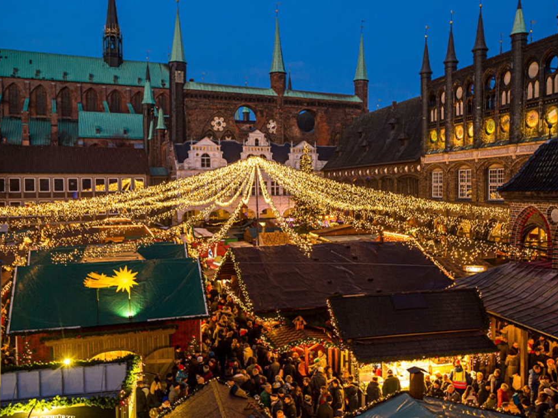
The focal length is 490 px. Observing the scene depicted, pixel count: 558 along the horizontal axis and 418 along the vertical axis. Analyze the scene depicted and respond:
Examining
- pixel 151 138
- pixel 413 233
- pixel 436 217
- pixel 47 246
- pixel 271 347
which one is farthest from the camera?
pixel 151 138

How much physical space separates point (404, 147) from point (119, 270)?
33240 millimetres

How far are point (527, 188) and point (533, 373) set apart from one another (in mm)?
4996

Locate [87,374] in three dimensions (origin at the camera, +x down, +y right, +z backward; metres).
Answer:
(3.40, -3.92, -10.17)

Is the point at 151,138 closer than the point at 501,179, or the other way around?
the point at 501,179

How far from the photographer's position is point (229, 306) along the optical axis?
1868 cm

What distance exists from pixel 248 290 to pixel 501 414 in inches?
349

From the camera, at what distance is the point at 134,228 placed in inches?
1307

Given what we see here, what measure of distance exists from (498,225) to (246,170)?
19745mm

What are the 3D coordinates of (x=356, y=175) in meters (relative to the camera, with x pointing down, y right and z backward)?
(-3.53, 8.09, -50.92)

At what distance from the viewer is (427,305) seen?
12.4 meters

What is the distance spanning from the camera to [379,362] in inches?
434

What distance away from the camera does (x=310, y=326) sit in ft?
45.1

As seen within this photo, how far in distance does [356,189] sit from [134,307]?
19.5 m

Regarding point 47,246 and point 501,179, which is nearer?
point 47,246

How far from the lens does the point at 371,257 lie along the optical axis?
55.2ft

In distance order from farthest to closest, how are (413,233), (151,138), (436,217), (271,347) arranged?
(151,138) → (436,217) → (413,233) → (271,347)

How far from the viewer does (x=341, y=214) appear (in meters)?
42.1

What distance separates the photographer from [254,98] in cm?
6358

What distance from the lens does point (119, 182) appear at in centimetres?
5621

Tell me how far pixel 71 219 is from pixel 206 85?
2517cm

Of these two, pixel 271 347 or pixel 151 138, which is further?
pixel 151 138

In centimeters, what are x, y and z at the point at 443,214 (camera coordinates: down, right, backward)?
(42, 1212, -3577)
